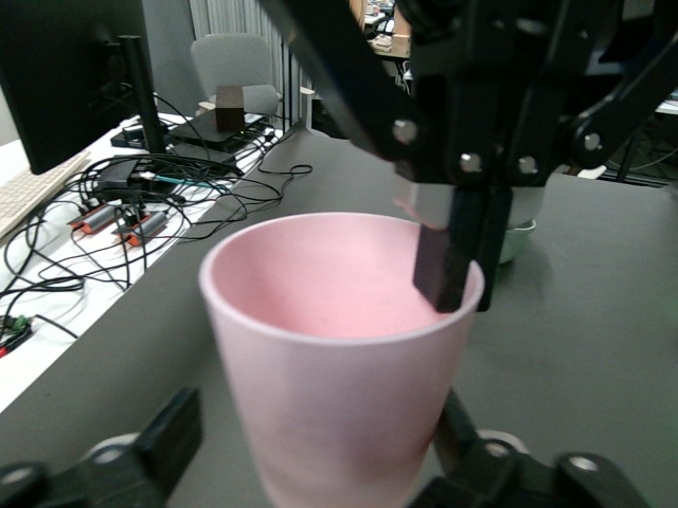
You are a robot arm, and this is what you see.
camera range gap the point at column 255, row 318 over the cup at column 339, row 360 (m):
0.058
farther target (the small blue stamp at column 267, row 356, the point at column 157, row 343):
Not in this picture
